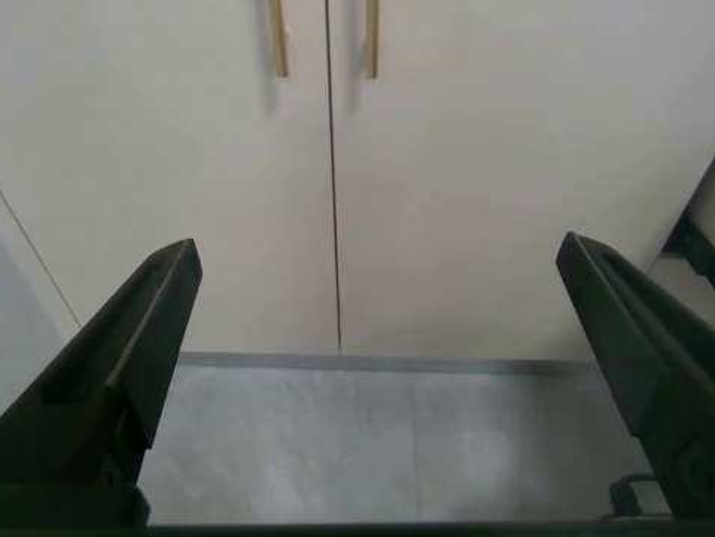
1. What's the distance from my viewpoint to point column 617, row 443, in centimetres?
about 74 cm
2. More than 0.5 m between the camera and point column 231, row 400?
yes
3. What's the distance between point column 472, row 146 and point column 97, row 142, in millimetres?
about 391 mm
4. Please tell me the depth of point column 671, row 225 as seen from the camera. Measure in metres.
about 0.57 m
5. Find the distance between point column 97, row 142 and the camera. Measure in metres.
about 0.50 m
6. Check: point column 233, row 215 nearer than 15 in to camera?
no
